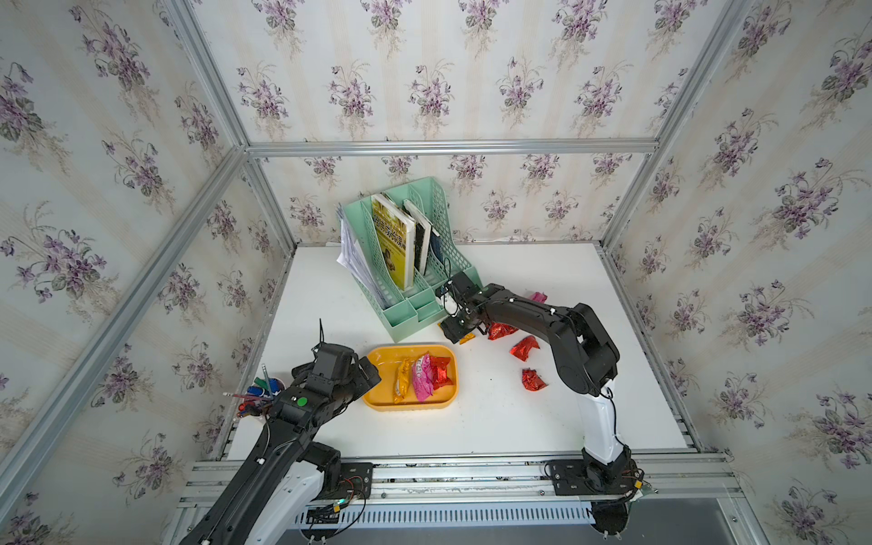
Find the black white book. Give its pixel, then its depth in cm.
(422, 226), 98.2 cm
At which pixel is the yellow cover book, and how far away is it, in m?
(396, 230), 0.946 m
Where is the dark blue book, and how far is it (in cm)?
(437, 248), 105.8 cm
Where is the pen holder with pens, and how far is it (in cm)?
(264, 388), 78.2 cm
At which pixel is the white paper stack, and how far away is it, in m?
(349, 256), 0.796 m
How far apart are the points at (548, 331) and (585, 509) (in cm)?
46.9
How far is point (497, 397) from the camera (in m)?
0.874
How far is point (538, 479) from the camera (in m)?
0.761
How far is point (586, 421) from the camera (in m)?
0.619
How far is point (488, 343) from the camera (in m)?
0.978
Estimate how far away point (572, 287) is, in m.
1.115
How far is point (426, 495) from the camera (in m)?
0.735
